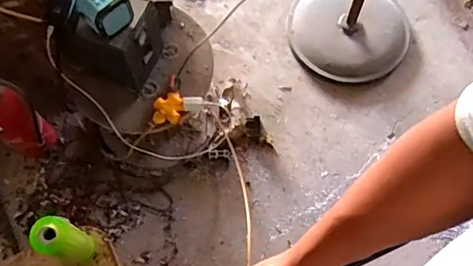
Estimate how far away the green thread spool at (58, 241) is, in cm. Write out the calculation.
Edge pixels: (30, 227), (96, 253)
Physical size ≈ 8.9 cm
Size in pixels = sqrt((96 - 30)^2 + (253 - 227)^2) = 71 px
Focal length ≈ 500 px
Depth = focal length * physical size / size in pixels = 500 * 8.9 / 71 = 62.7 cm
